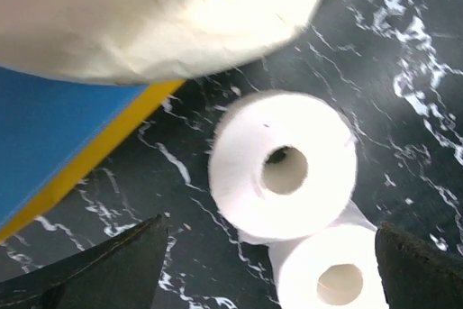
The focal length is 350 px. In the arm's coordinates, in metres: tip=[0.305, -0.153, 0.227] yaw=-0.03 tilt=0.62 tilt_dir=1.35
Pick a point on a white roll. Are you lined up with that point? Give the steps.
White roll: at (284, 159)
Where the gripper would land if lowered vertically: (251, 167)
Error right in the image ≈ 0.028 m
Error up in the image ≈ -0.001 m
Image right, in the arm's axes = (cos(yaw), sin(yaw)) = (cos(-0.03), sin(-0.03)) = (1.000, -0.030)
Image up, in the arm's axes = (-sin(yaw), cos(yaw)) = (0.030, 1.000)
Move = error right × image right + error up × image up = 0.028 × (1.000, -0.030) + (-0.001) × (0.030, 1.000) = (0.028, -0.002) m
New position = tip + move = (0.305, -0.153) + (0.028, -0.002) = (0.333, -0.155) m
Length of the move = √(0.028² + (-0.002)²) = 0.028 m
Lined up (within 0.02 m)? 0.028 ≥ 0.02, so no
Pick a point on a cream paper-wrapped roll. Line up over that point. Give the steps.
Cream paper-wrapped roll: at (110, 22)
Where the gripper would land if lowered vertically: (251, 167)
Error right in the image ≈ -0.040 m
Error up in the image ≈ 0.071 m
Image right, in the arm's axes = (cos(yaw), sin(yaw)) = (cos(-0.03), sin(-0.03)) = (1.000, -0.030)
Image up, in the arm's axes = (-sin(yaw), cos(yaw)) = (0.030, 1.000)
Move = error right × image right + error up × image up = -0.040 × (1.000, -0.030) + 0.071 × (0.030, 1.000) = (-0.038, 0.072) m
New position = tip + move = (0.305, -0.153) + (-0.038, 0.072) = (0.267, -0.081) m
Length of the move = √((-0.038)² + 0.072²) = 0.081 m
Lined up already (within 0.02 m)? 0.081 ≥ 0.02, so no
